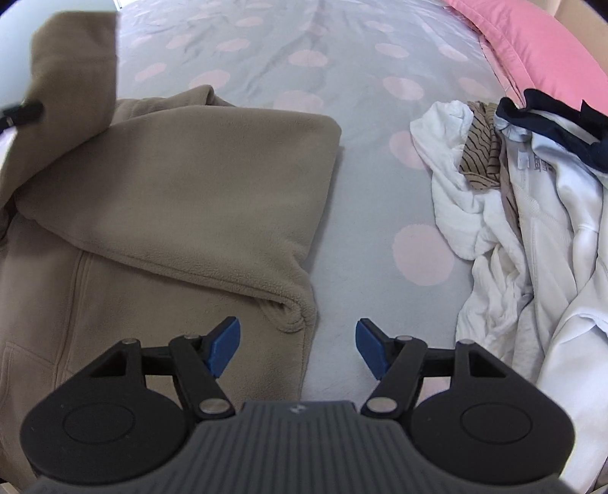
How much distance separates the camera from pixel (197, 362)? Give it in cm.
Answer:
7.5
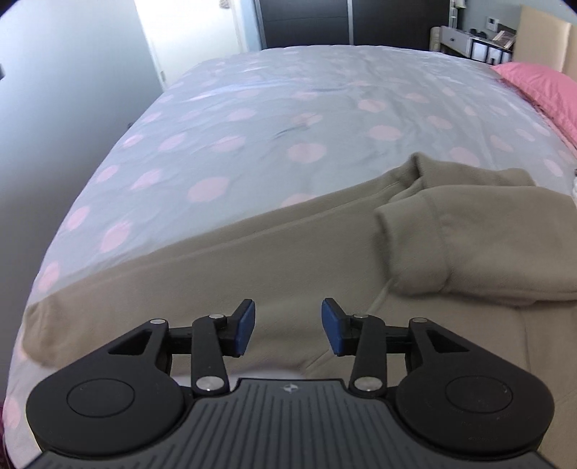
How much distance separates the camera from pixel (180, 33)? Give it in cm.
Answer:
163.9
